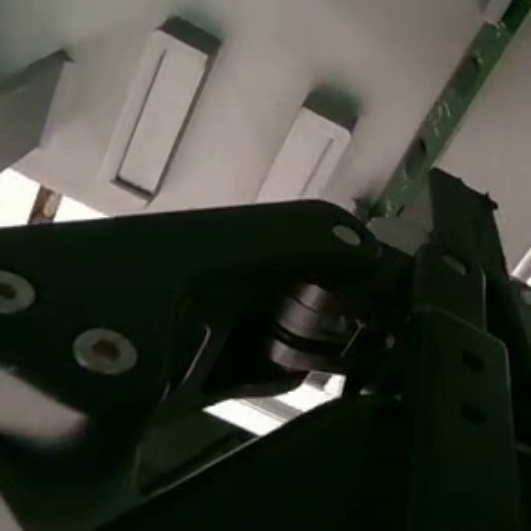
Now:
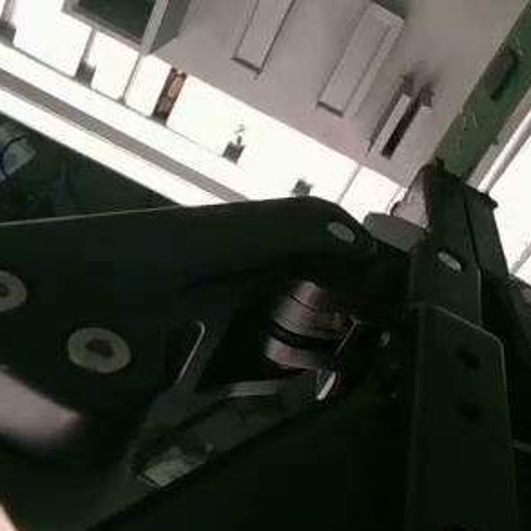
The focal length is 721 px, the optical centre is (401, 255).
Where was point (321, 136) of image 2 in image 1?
hidden
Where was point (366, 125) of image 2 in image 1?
hidden
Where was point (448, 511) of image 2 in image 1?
on the gripper
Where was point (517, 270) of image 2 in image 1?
hidden
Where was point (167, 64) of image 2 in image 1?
[33, 181]
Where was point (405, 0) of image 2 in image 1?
[355, 103]
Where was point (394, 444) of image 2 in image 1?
on the gripper
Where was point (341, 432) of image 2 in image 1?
on the gripper
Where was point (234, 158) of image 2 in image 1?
hidden
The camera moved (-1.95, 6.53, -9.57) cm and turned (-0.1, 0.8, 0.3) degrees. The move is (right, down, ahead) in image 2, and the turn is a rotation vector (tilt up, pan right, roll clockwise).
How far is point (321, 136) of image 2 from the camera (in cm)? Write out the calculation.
Same point in image 1: hidden, so can't triangulate
Depth ≈ 35.3 cm
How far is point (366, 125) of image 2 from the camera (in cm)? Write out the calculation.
Same point in image 1: hidden, so can't triangulate
Depth ≈ 34.8 cm
